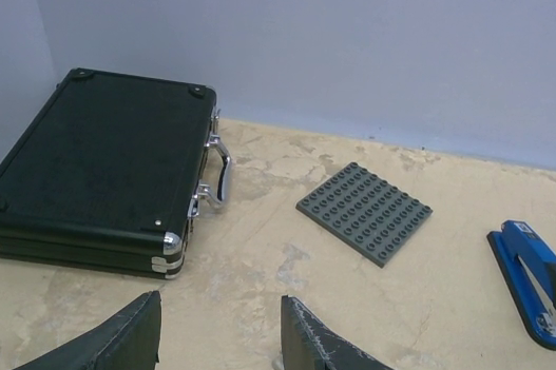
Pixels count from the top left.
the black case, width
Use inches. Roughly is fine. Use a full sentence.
The breadth of the black case is about 10 in.
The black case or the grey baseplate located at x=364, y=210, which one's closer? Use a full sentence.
Between the grey baseplate located at x=364, y=210 and the black case, the lens is nearest to the black case.
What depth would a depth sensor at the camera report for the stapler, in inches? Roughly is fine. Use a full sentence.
The camera sees the stapler at a depth of 17 in.
